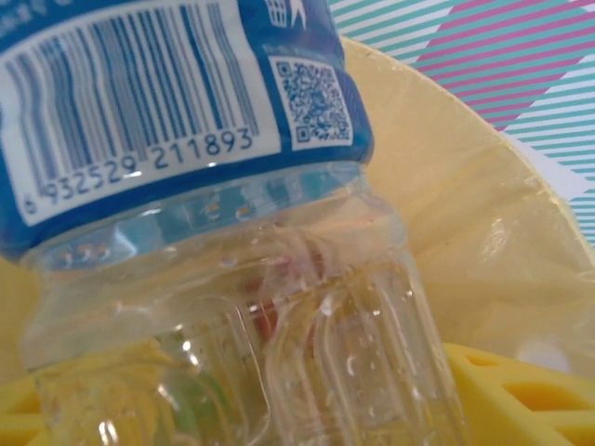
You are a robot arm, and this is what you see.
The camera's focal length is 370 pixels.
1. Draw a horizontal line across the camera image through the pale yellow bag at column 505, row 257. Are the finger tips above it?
No.
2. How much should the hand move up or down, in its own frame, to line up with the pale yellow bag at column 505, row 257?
Down: 2.9cm.
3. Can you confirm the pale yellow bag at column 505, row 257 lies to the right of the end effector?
Yes.
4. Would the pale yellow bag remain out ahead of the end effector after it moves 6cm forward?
Yes.
